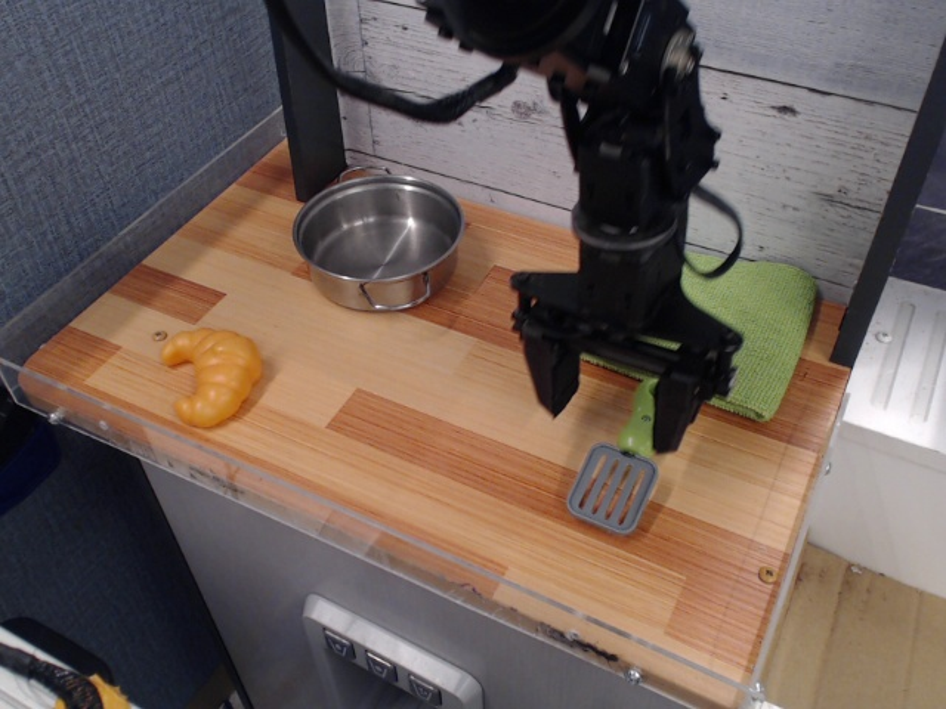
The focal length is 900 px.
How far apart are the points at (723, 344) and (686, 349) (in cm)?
1.9
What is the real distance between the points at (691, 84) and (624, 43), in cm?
4.5
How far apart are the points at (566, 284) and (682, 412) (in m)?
0.073
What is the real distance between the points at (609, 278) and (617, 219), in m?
0.028
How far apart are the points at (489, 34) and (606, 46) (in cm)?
4.8
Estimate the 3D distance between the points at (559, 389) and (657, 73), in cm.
17.1
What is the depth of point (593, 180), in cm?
33.0
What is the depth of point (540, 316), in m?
0.396
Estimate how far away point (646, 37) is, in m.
0.270
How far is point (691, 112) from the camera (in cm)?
30.9
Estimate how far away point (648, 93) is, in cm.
28.5
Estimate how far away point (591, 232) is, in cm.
33.8
